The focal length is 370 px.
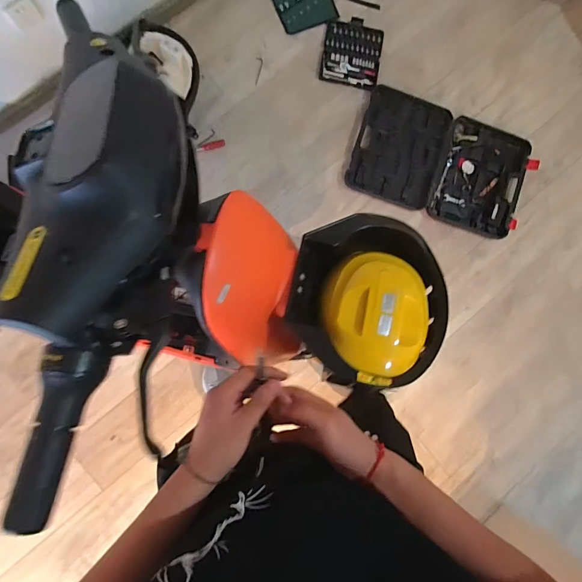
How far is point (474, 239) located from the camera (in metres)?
1.438

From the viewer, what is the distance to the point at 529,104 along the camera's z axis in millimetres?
1498

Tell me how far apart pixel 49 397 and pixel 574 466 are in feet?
6.363

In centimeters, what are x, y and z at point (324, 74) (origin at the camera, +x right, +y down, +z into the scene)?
(12.7, -80.9, 137.8)

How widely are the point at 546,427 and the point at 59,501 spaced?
6.021 feet

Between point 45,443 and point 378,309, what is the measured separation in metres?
0.463

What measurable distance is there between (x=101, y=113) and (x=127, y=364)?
113.2 cm

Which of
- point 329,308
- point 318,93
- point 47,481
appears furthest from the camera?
point 318,93

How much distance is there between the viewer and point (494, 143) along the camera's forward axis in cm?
141.5

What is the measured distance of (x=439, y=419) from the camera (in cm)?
141.4

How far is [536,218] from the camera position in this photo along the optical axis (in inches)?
56.95

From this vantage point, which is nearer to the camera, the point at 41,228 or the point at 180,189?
the point at 41,228

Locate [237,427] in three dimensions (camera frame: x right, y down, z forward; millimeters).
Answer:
(-54, 138, 373)

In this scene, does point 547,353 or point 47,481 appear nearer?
point 47,481

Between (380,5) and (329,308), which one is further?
(380,5)

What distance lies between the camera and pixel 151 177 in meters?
0.336

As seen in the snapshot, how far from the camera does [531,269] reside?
4.848 feet

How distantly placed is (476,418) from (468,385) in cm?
13.2

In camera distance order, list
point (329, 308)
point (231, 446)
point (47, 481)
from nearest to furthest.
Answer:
point (47, 481), point (231, 446), point (329, 308)

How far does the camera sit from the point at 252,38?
1.363 m

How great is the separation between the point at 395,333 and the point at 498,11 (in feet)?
4.873

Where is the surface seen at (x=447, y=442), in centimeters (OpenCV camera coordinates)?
(59.8, 58.0, 141.1)

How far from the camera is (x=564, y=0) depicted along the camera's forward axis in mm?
1518
